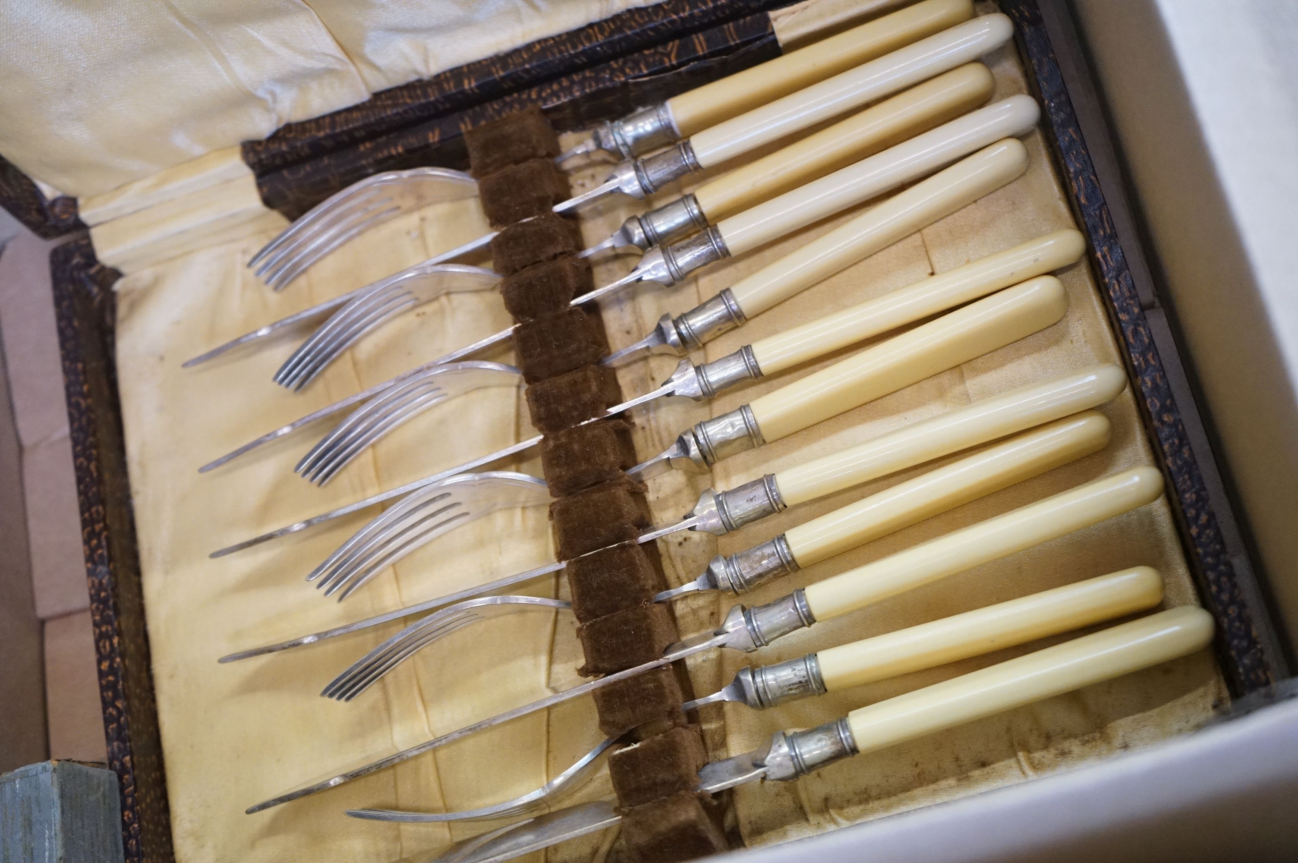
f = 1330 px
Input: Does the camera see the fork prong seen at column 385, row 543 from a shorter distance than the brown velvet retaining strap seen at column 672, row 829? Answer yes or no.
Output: No.
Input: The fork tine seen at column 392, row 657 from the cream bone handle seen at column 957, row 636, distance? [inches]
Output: Approx. 4.8 inches.
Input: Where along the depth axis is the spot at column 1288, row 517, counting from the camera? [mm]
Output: Approx. 247 millimeters.
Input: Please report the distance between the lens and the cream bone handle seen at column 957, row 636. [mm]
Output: Approx. 253 millimeters.
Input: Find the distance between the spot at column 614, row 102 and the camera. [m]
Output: Approx. 0.310 meters.
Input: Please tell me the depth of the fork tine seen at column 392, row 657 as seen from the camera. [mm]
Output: Approx. 292 millimeters.
